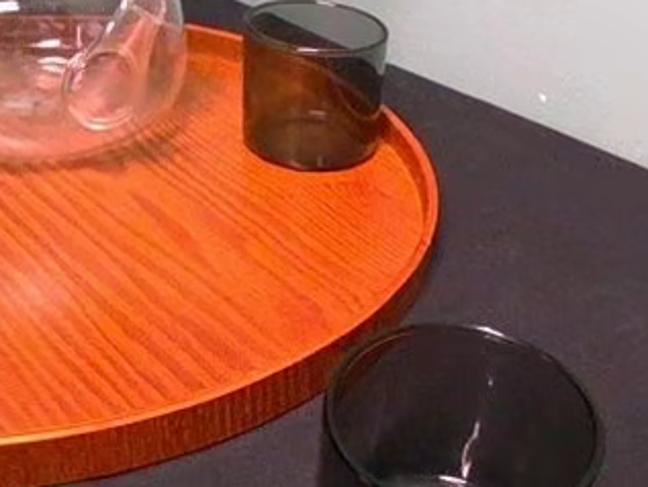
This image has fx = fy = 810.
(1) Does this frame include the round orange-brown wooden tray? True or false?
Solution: True.
